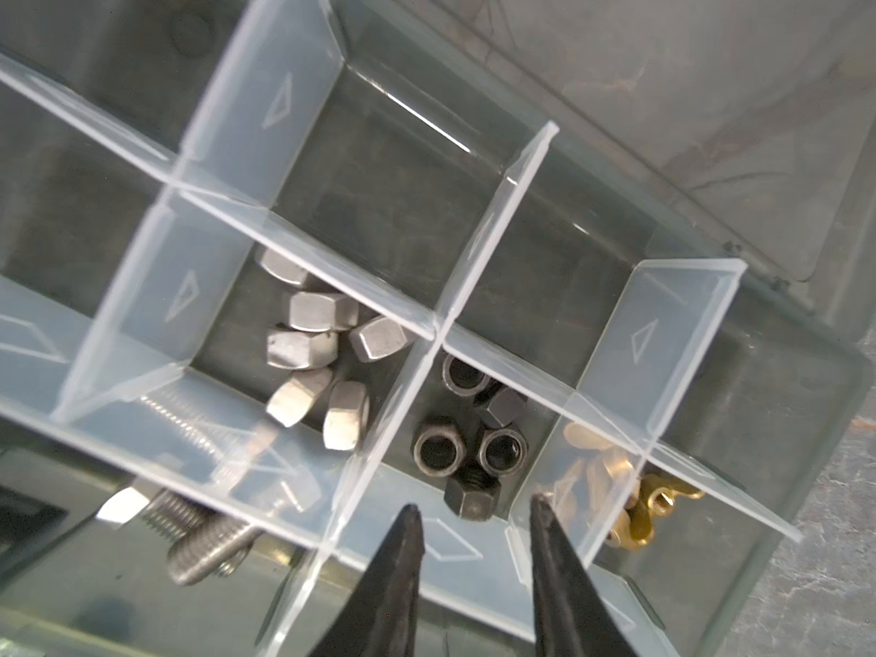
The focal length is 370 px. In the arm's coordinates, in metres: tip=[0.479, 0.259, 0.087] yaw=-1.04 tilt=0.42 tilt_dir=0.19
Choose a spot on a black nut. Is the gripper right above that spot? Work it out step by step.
Black nut: at (472, 489)
Going straight down, the gripper lands at: (457, 440)
Offset right in the picture ≈ 0.006 m
Offset up in the picture ≈ -0.016 m
Picture right, in the arm's axes = (cos(yaw), sin(yaw)) = (cos(-1.04), sin(-1.04)) = (0.506, -0.862)
Picture up, in the arm's axes = (-sin(yaw), cos(yaw)) = (0.862, 0.506)
Move = offset right * picture right + offset up * picture up = 0.006 * (0.506, -0.862) + (-0.016) * (0.862, 0.506) = (-0.011, -0.013) m
Goal = tip + move = (0.479, 0.259) + (-0.011, -0.013) = (0.468, 0.246) m
Length of the move = sqrt((-0.011)^2 + (-0.013)^2) = 0.017 m
Lined up (within 0.02 m)? 0.017 < 0.02, so yes
